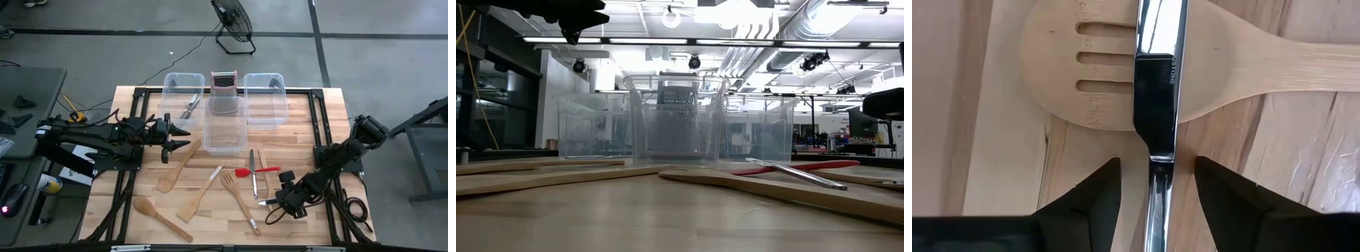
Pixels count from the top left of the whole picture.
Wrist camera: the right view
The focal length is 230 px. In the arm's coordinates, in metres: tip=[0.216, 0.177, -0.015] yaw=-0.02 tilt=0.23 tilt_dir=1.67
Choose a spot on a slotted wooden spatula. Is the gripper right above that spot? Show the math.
Slotted wooden spatula: at (1219, 63)
Where the gripper would land: (1162, 164)
Gap right in the picture: about 0.021 m
Gap up in the picture: about 0.045 m
Picture right, in the arm's axes = (cos(yaw), sin(yaw)) = (cos(-0.02), sin(-0.02)) = (1.000, -0.020)
Picture up, in the arm's axes = (-sin(yaw), cos(yaw)) = (0.020, 1.000)
Move = gap right * picture right + gap up * picture up = 0.021 * (1.000, -0.020) + 0.045 * (0.020, 1.000) = (0.022, 0.045) m
Target = tip + move = (0.216, 0.177) + (0.022, 0.045) = (0.238, 0.222) m
Distance to move = sqrt(0.022^2 + 0.045^2) = 0.050 m
Lined up (within 0.02 m)? 0.050 >= 0.02, so no
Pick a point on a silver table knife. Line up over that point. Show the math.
Silver table knife: at (1156, 105)
Where the gripper would land: (1162, 164)
Gap right in the picture: about -0.004 m
Gap up in the picture: about 0.029 m
Picture right, in the arm's axes = (cos(yaw), sin(yaw)) = (cos(-0.02), sin(-0.02)) = (1.000, -0.020)
Picture up, in the arm's axes = (-sin(yaw), cos(yaw)) = (0.020, 1.000)
Move = gap right * picture right + gap up * picture up = -0.004 * (1.000, -0.020) + 0.029 * (0.020, 1.000) = (-0.003, 0.029) m
Target = tip + move = (0.216, 0.177) + (-0.003, 0.029) = (0.213, 0.206) m
Distance to move = sqrt((-0.003)^2 + 0.029^2) = 0.029 m
Lined up before moving (within 0.02 m)? 0.029 >= 0.02, so no
